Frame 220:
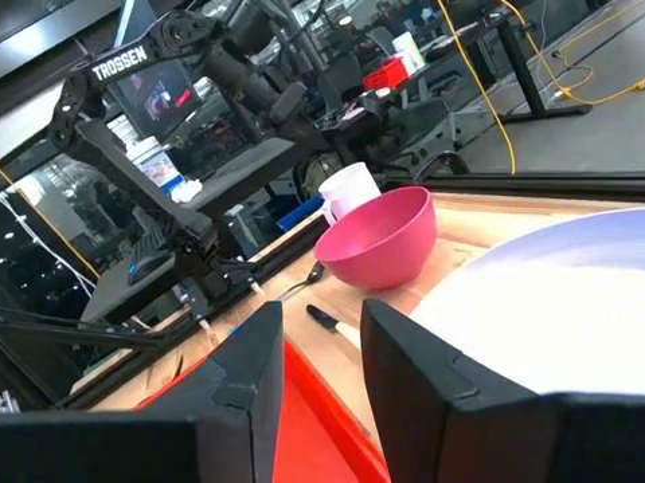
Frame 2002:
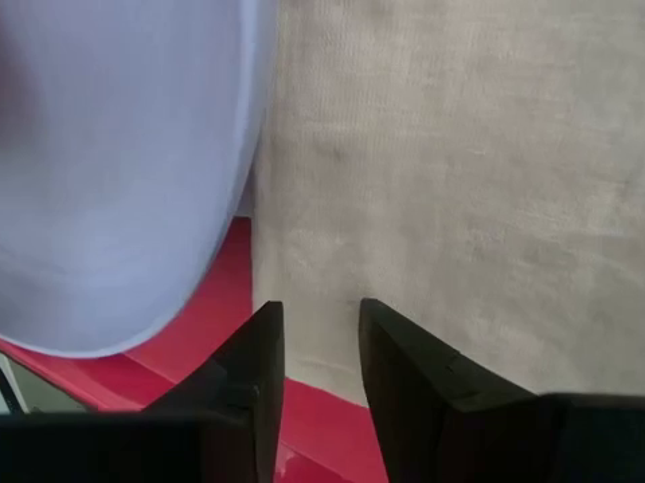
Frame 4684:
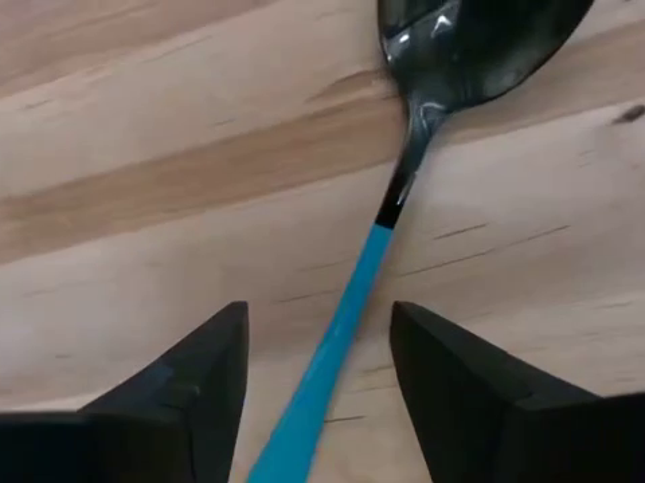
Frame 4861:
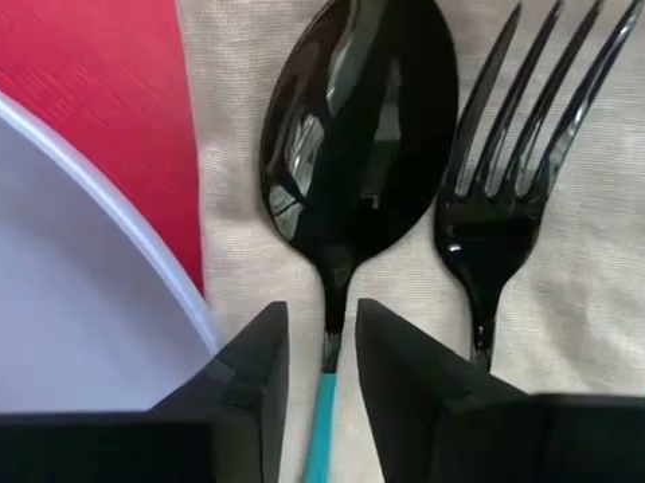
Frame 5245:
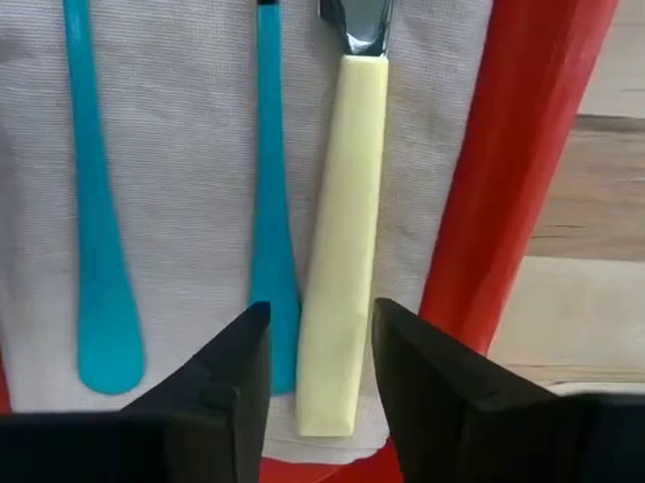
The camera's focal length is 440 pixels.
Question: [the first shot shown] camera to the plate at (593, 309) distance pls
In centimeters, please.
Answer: 32.5 cm

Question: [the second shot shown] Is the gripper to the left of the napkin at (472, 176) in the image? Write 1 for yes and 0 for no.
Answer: 1

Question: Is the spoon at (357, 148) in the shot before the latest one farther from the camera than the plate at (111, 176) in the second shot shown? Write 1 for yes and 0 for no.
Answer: 0

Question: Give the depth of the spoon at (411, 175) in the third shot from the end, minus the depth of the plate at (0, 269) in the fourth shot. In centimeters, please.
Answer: -2.4 cm

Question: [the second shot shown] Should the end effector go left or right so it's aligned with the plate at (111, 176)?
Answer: left

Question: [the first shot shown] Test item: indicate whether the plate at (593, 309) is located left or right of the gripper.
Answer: right

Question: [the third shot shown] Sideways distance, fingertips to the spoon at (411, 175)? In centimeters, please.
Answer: right: 2.1 cm

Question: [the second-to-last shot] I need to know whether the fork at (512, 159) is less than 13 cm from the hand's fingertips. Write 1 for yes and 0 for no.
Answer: 1

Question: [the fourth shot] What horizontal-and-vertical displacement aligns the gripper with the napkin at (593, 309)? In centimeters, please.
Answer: right: 6.6 cm, up: 0.4 cm

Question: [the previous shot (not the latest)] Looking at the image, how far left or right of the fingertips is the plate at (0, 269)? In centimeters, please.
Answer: left: 9.1 cm

